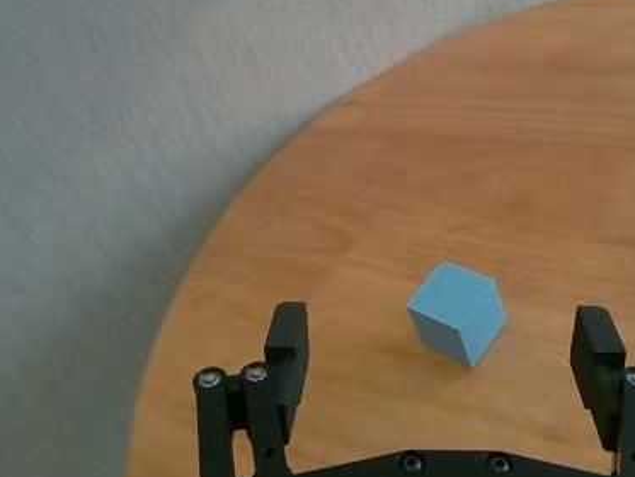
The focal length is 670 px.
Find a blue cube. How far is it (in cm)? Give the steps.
Location: (458, 314)
Edges: (417, 291), (498, 332)
Apparent span = sqrt((498 - 417)**2 + (332 - 291)**2) = 91 px
Actual span ~ 4.2 cm
Depth = focal length * actual span / apparent span = 670 * 4.2 / 91 = 30.9 cm
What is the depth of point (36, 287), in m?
0.465
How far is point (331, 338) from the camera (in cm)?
34.5
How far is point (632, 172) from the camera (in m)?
0.378
